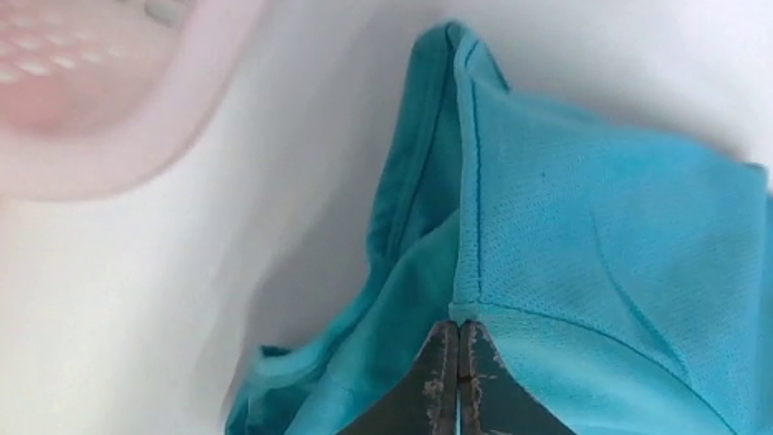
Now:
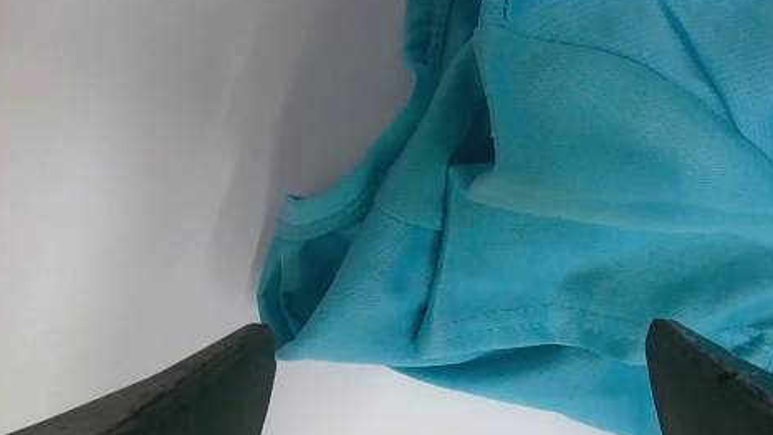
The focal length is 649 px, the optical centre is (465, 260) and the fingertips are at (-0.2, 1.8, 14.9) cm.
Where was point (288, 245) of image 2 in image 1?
[255, 390]
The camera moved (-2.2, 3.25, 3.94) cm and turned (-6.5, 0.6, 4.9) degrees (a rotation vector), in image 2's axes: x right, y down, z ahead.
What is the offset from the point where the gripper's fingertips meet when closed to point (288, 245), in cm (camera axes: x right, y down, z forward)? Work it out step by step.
Match in image 1: (255, 390)
Lens distortion: small
With the camera's turn undone = (255, 390) rotated by (6.5, -0.6, -4.9) degrees = (260, 333)
Parallax in y = 333 - 245 = 88 px
Pixels from centre = 333 - 260 = 73 px
Depth = (focal length × move down - pixels from centre × move ahead) / parallax = (649 × 3.25 - 73 × 3.94) / 88 = (2109.25 - 287.62) / 88 = 1821.63 / 88 = 20.7 cm
Right of the camera = (x - centre x) × depth / focal length = (288 - 465) × 20.7 / 649 = -5.6 cm
Down from the camera = (y - centre y) × depth / focal length = (245 - 260) × 20.7 / 649 = -0.5 cm
Offset = (right, down, depth) - fingertips = (-5.6, -0.5, 20.7) - (-0.2, 1.8, 14.9) = (-5.4, -2.3, 5.8) cm
Is that point where the fingertips would close? no
